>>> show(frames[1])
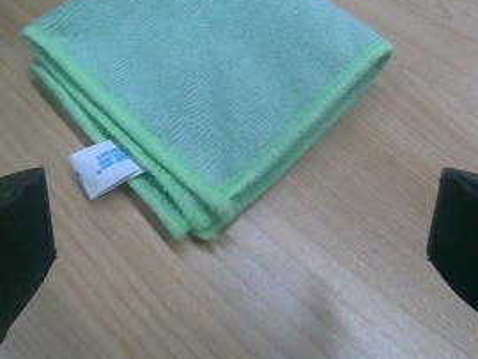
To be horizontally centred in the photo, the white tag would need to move right.
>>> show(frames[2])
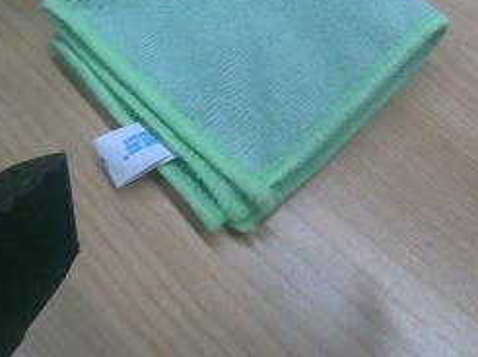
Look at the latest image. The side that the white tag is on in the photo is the left.
